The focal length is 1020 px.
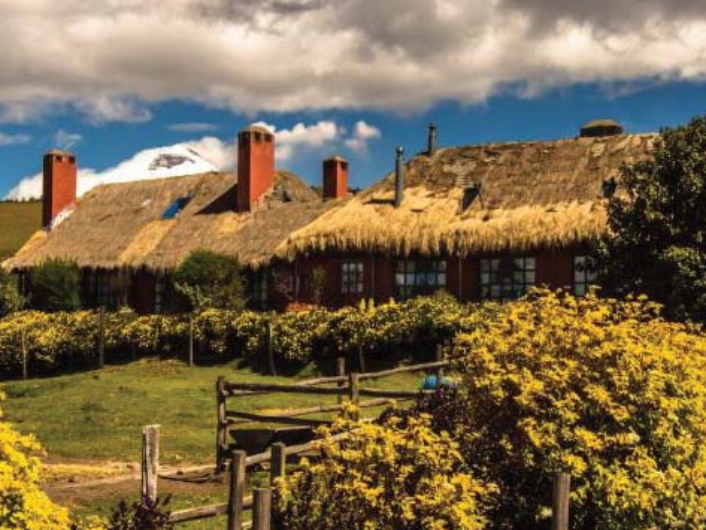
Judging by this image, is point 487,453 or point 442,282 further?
point 442,282

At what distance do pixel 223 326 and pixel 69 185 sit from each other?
2171cm

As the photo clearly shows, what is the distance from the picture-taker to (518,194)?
2828 cm

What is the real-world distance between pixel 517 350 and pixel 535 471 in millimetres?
986

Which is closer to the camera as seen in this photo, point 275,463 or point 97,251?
point 275,463

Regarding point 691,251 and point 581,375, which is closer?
point 581,375

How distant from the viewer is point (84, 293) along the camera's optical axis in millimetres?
38257

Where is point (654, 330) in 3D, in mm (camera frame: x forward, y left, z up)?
(8873, -2663, -580)

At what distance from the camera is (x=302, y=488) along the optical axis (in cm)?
755

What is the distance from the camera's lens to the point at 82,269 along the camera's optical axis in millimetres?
38101

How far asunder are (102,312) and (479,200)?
448 inches

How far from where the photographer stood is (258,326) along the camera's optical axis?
1042 inches

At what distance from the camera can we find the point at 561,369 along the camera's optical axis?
8.01m

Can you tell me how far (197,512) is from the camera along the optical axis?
7.61m

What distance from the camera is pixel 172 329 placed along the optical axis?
93.9ft

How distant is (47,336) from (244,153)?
34.5 feet

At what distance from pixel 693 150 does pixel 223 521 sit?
12512 millimetres

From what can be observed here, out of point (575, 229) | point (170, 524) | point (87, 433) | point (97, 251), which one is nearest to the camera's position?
point (170, 524)

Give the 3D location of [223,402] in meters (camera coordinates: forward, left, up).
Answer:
(15.29, 1.94, -2.05)

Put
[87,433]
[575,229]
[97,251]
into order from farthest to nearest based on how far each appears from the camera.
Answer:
[97,251]
[575,229]
[87,433]

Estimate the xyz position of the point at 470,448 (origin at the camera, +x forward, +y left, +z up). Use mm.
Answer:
(8095, -945, -1468)

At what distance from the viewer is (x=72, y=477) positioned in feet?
46.9

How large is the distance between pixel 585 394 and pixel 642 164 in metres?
13.5
